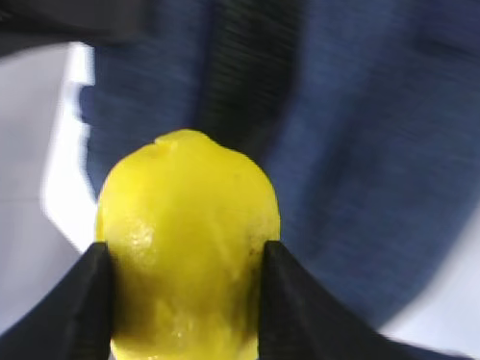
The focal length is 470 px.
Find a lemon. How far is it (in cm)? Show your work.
Location: (188, 216)
Opposite edges: (109, 250), (258, 278)
Span in the image = √((258 − 109)² + (278 − 250)²) = 152 px
Physical span ≈ 3.6 cm
Distance = focal length × physical span / span in the image = 470 × 3.6 / 152 = 11.1 cm
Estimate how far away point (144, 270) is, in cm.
10.5
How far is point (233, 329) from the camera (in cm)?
11.0
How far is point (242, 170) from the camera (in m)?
0.12
